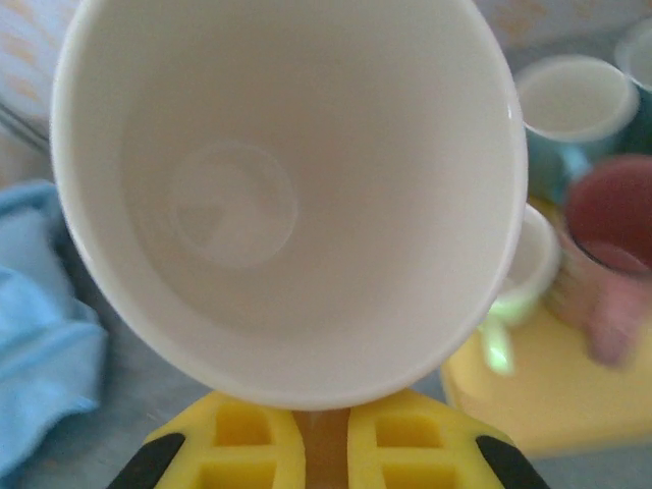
greater camera distance (the mug located at [286, 204], point [409, 327]): The mug located at [286, 204]
point [548, 430] distance from viewpoint: 29 centimeters
greater camera distance (point [126, 436], point [352, 230]): Point [126, 436]
which farther point [613, 43] vs point [420, 249]: Point [613, 43]
camera depth of point [452, 47]: 7 centimeters
